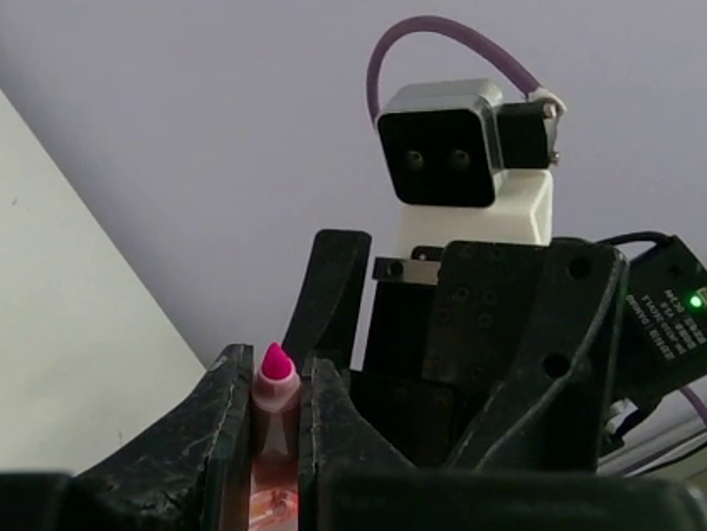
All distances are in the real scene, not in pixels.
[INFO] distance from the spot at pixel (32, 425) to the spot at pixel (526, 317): 43 centimetres
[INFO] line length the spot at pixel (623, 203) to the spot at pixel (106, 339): 57 centimetres
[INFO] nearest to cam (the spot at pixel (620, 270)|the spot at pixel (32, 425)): the spot at pixel (620, 270)
